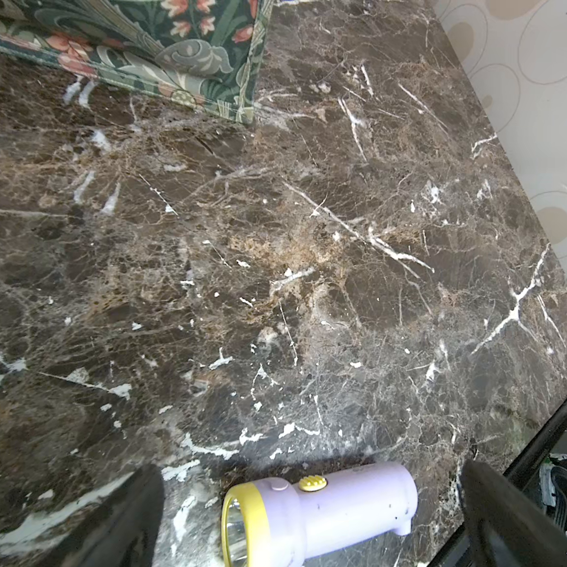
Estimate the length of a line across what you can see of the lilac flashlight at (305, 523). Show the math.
Actual size ~ 12.0 cm
Endpoints: (222, 544), (417, 497)
Size in pixels = sqrt((417 - 222)**2 + (544 - 497)**2) = 201 px
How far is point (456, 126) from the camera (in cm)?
44.7
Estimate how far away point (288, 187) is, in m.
0.280
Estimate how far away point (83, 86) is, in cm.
22.2
